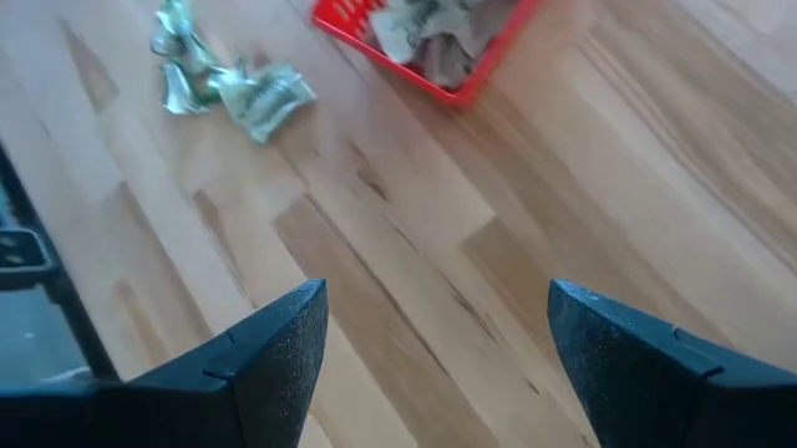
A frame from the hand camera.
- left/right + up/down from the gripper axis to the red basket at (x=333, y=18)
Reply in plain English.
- Shift 5.8 centimeters left and 8.9 centimeters up.
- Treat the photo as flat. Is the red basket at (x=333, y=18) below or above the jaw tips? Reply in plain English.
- The red basket at (x=333, y=18) appears above the jaw tips in the photo.
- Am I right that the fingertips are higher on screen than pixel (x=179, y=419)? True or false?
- True.
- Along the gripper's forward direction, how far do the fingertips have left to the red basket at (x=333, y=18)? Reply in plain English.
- Around 18.9 centimeters to go.
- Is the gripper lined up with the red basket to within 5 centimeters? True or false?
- False.
